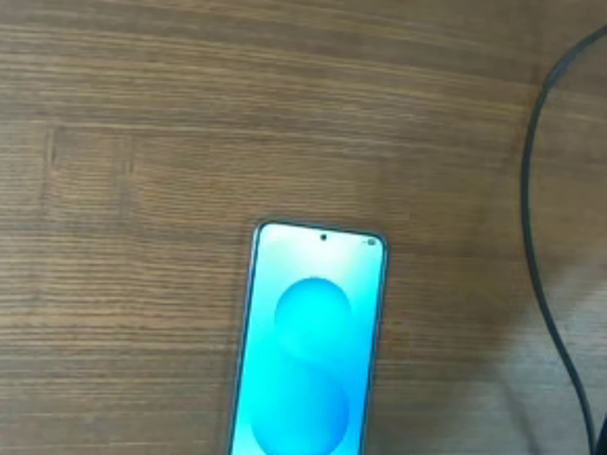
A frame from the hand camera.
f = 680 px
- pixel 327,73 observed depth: 35.3 centimeters.
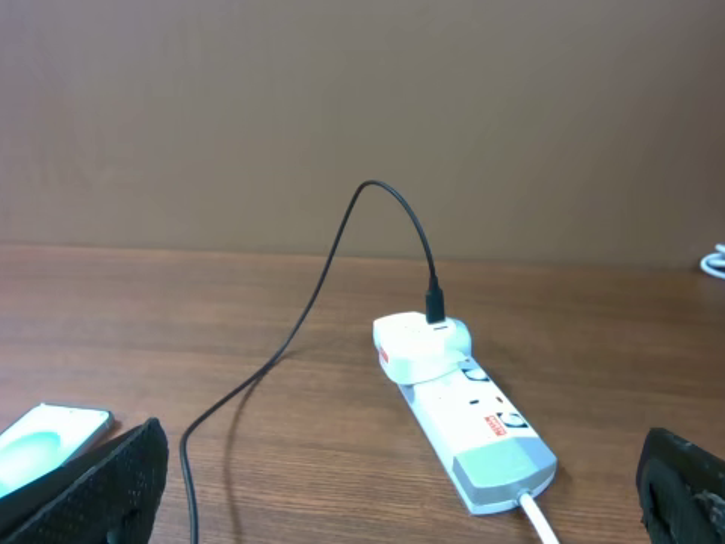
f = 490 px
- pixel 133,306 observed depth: 55.8 centimeters.
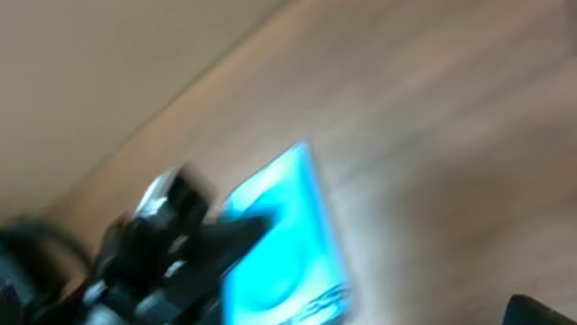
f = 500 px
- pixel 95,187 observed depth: 85.6 centimeters.
